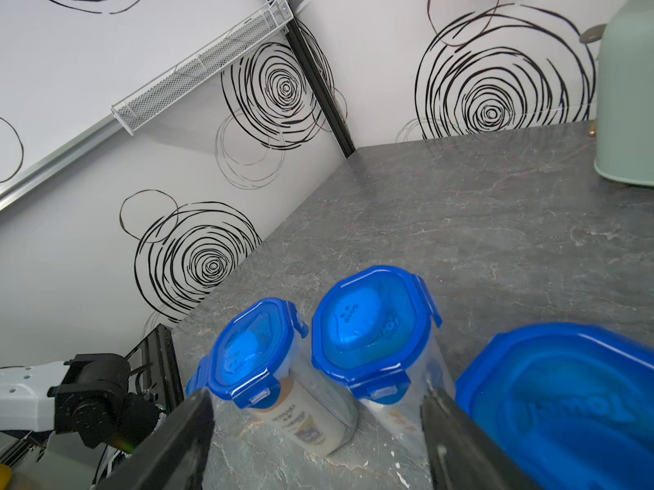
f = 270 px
Taking 0.3 metres as the threshold, is pixel (43,176) beyond it from the camera? Return a boolean. true
Let me know the depth of pixel (538,99). In meters, please. 0.486
Estimate how far from the lens pixel (352,316) is. In meters, please. 0.190
